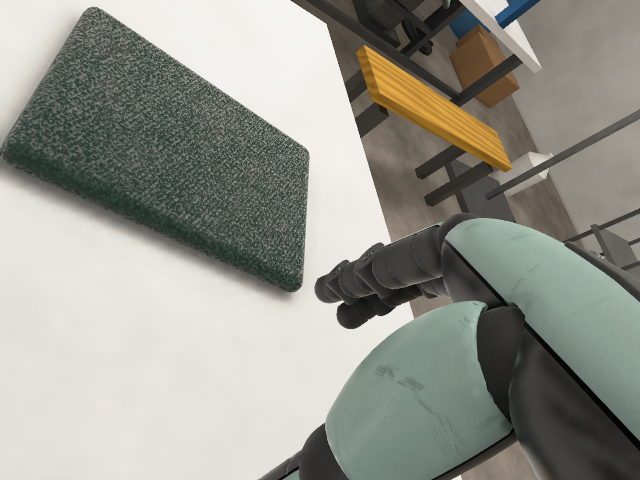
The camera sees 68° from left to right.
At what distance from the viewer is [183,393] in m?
0.44

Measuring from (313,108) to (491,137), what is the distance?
2077 mm

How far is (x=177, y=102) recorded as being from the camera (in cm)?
56.0

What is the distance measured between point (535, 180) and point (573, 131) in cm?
215.3

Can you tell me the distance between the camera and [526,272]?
80 mm

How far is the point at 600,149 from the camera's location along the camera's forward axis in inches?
205.90

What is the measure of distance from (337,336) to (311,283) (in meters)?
0.08

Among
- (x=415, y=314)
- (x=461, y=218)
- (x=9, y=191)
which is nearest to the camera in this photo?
(x=461, y=218)

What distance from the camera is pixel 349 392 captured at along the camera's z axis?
0.279ft

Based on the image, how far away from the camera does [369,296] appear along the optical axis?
179mm

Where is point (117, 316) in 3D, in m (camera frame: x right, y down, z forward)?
(-0.184, 0.070, 0.429)

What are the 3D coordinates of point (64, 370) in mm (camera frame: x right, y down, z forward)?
(-206, 105, 380)

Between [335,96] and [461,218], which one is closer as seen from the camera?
[461,218]

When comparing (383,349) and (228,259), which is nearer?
(383,349)

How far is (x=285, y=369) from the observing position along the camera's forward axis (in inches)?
21.07

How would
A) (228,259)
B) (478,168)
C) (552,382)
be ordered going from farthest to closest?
(478,168) > (228,259) > (552,382)

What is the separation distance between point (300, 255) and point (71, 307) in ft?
0.88

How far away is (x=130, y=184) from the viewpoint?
46.4cm

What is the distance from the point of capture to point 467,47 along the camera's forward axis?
14.917ft

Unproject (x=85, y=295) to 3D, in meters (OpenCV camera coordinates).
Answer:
(-0.208, 0.049, 0.418)

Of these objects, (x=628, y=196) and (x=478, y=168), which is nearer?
(x=478, y=168)

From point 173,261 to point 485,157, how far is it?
2.28 m

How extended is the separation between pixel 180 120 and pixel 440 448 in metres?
0.54
